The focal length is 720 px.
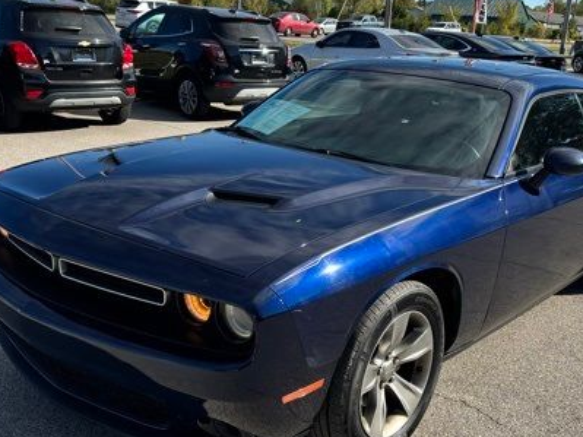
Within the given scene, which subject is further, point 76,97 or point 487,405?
point 76,97

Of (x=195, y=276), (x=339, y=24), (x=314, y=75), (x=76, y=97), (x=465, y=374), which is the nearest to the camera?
(x=195, y=276)

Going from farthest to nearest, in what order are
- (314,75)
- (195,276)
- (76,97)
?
1. (76,97)
2. (314,75)
3. (195,276)

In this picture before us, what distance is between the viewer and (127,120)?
10.7 metres

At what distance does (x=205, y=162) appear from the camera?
3.28 metres

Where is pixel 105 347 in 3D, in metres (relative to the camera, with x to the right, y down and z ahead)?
(-0.60, 0.42, 2.32)

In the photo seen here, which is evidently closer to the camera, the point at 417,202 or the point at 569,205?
the point at 417,202

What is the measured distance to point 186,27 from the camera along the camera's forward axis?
442 inches

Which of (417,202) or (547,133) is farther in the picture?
(547,133)

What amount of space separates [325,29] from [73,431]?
53680 mm

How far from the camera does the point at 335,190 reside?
9.56 feet

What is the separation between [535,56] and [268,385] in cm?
1840

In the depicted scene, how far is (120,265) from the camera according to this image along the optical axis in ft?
7.69

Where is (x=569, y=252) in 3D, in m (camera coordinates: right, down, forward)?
(1.52, 0.18, 3.89)

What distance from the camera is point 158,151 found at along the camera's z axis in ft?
11.6

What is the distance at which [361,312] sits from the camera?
245cm

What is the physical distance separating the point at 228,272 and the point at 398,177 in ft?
3.90

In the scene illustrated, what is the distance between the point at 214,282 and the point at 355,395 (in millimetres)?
693

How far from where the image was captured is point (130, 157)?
3.42 m

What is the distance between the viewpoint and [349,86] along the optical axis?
4.04 meters

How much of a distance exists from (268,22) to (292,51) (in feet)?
16.7

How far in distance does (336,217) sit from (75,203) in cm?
100

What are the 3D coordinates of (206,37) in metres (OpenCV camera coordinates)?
(-1.27, -2.71, 10.88)
